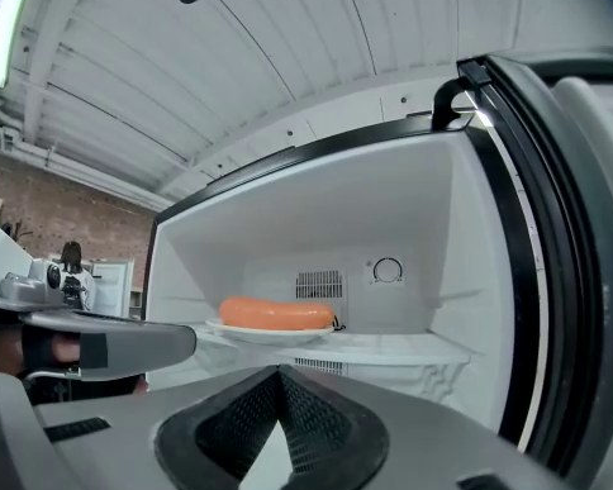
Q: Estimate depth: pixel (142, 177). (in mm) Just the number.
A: 2137
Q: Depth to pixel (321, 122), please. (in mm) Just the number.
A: 1782
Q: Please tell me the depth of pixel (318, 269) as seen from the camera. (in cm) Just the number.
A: 34
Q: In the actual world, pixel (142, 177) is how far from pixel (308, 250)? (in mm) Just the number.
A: 3111
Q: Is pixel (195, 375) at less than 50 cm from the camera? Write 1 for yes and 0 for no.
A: 1
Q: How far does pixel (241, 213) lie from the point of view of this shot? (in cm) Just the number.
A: 22
